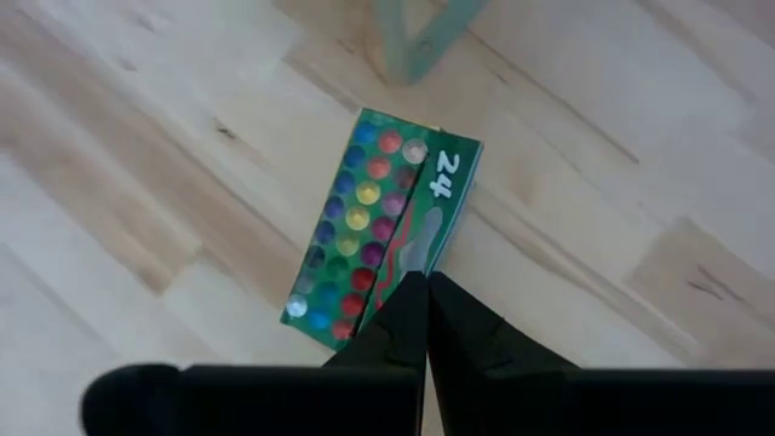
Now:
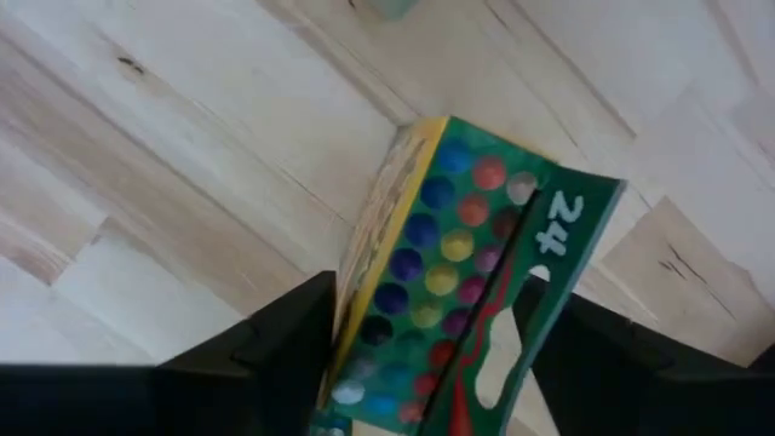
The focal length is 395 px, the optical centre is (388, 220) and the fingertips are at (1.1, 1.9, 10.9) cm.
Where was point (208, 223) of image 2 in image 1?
[274, 249]
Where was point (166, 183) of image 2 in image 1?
[243, 217]
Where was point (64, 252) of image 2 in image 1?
[170, 270]
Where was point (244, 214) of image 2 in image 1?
[299, 242]
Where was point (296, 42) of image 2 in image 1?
[340, 110]
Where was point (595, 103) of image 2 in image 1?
[593, 136]
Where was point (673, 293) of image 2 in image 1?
[709, 313]
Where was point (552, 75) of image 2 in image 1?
[551, 117]
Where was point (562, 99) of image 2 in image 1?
[562, 135]
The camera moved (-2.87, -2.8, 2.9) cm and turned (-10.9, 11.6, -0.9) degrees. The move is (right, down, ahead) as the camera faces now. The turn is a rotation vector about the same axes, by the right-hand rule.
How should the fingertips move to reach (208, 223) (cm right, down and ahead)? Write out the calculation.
In image 1: (274, 249)
Lens distortion: small
With the camera's turn undone = (274, 249) rotated by (10.9, -11.6, 0.9) degrees = (180, 170)
Shift in y = 170 − 223 = -53 px
Pixels from centre = 170 − 220 = -50 px
Depth = (focal length × move down − pixels from centre × move ahead) ÷ shift = (395 × (-2.8) − (-50) × 2.9) ÷ (-53) = (-1106 − (-145)) ÷ (-53) = -961 ÷ (-53) = 18.1 cm
Right of the camera = (x − centre x) × depth ÷ focal length = (208 − 388) × 18.1 ÷ 395 = -8.2 cm
Down from the camera = (y − centre y) × depth ÷ focal length = (223 − 220) × 18.1 ÷ 395 = 0.1 cm
Offset = (right, down, depth) − fingertips = (-8.2, 0.1, 18.1) − (1.1, 1.9, 10.9) = (-9.3, -1.8, 7.2) cm
If I closed now, would that point be between the fingertips? no
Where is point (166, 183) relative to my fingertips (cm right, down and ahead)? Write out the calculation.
In image 1: (243, 217)
Lens distortion: small
With the camera's turn undone = (243, 217) rotated by (10.9, -11.6, 0.9) degrees = (139, 133)
Shift in y = 133 − 183 = -50 px
Pixels from centre = 133 − 220 = -87 px
Depth = (focal length × move down − pixels from centre × move ahead) ÷ shift = (395 × (-2.8) − (-87) × 2.9) ÷ (-50) = (-1106 − (-252.3)) ÷ (-50) = -853.7 ÷ (-50) = 17.1 cm
Right of the camera = (x − centre x) × depth ÷ focal length = (166 − 388) × 17.1 ÷ 395 = -9.6 cm
Down from the camera = (y − centre y) × depth ÷ focal length = (183 − 220) × 17.1 ÷ 395 = -1.6 cm
Offset = (right, down, depth) − fingertips = (-9.6, -1.6, 17.1) − (1.1, 1.9, 10.9) = (-10.7, -3.5, 6.2) cm
If I closed now, would that point be between the fingertips? no
